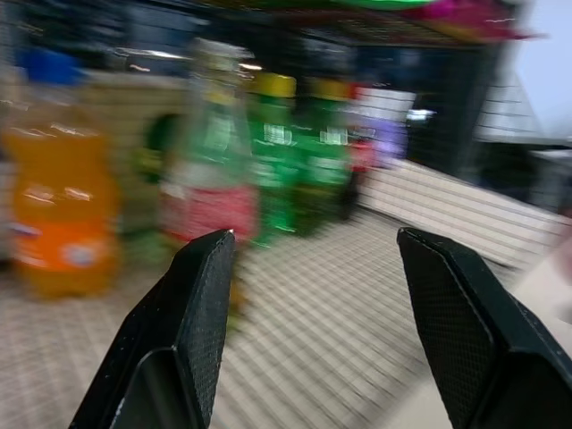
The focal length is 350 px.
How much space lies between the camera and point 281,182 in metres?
0.317

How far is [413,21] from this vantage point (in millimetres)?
228

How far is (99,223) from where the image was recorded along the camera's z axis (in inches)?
8.84

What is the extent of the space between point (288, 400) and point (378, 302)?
12.4 centimetres

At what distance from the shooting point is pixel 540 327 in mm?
61

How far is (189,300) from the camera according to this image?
0.215 feet

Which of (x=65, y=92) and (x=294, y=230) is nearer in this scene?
(x=65, y=92)

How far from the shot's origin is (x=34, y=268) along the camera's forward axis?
228 mm

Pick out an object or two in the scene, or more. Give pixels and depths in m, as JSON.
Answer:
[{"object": "bottle", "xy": [210, 178], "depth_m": 0.188}]

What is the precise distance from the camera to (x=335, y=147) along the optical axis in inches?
13.42

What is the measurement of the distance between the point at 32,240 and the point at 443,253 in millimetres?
241

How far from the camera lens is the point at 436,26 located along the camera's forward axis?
23.7 centimetres

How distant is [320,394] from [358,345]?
0.169 ft

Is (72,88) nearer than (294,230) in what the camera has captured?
Yes

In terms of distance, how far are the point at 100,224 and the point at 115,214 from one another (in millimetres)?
15

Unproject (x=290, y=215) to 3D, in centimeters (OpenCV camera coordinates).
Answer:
(0.4, 0.0, 36.5)

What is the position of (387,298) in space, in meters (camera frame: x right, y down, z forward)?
(0.085, 0.070, 0.296)
